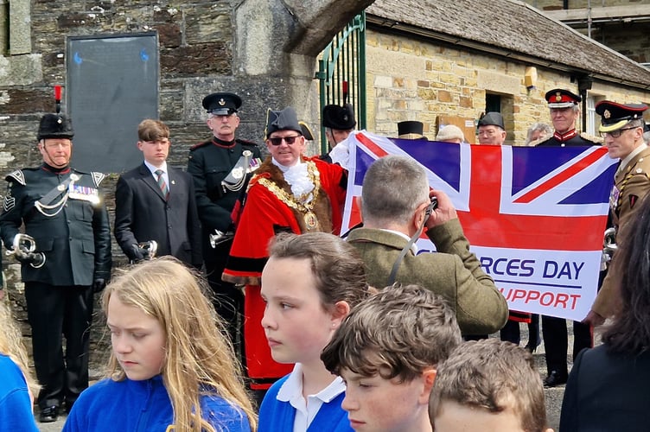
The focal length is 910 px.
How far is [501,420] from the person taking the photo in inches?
71.3

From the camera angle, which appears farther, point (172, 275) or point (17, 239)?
point (17, 239)

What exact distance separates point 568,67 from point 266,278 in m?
15.7

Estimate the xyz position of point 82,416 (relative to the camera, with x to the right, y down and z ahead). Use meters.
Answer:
(-0.68, 0.56, 2.53)

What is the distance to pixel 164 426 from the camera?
2.45 m

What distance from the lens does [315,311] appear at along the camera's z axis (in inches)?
97.7

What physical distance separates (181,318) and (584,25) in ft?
87.6

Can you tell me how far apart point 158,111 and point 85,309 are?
1.61 m

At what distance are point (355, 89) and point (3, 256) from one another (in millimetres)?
4464

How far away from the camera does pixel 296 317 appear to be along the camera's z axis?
2465 millimetres

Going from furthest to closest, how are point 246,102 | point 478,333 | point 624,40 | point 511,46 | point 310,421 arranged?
1. point 624,40
2. point 511,46
3. point 246,102
4. point 478,333
5. point 310,421

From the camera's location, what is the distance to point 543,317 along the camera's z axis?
21.2ft

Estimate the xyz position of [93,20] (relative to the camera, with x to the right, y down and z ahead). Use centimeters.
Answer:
(-177, -150, 695)

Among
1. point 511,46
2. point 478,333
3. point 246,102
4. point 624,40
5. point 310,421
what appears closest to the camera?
point 310,421

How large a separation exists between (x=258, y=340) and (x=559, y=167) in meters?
2.17

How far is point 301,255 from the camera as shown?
255 centimetres

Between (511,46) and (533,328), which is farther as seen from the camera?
(511,46)

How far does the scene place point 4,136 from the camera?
7.14m

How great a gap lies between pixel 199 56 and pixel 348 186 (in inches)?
75.6

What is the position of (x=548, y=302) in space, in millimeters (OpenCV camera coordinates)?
(1318, 512, 5348)

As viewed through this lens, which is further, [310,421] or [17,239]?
[17,239]

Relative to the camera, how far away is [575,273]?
214 inches

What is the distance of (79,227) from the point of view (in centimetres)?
621
